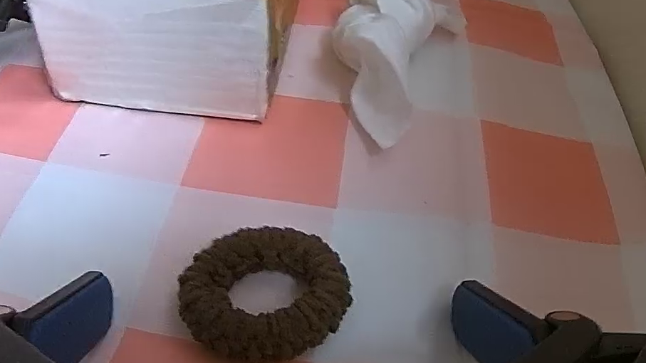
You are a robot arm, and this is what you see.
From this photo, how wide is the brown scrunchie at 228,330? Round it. 5 centimeters
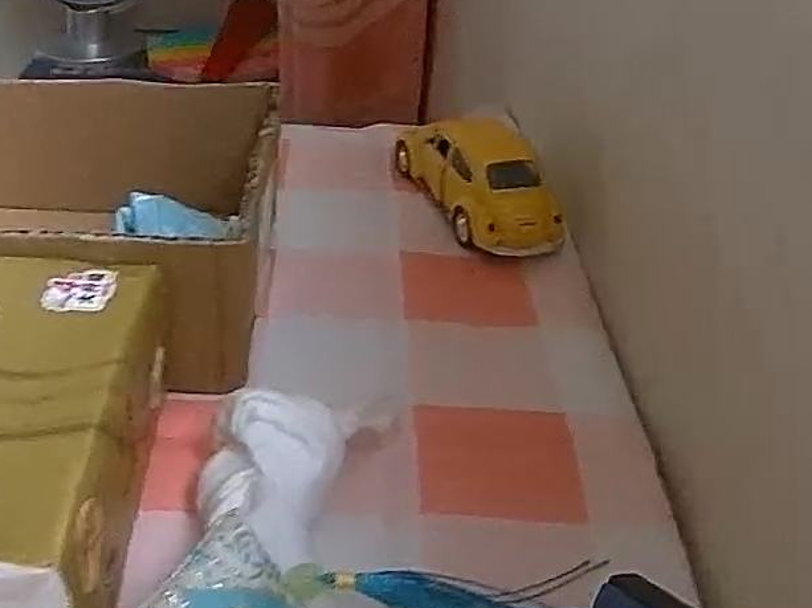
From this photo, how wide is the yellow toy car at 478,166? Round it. 5 centimeters
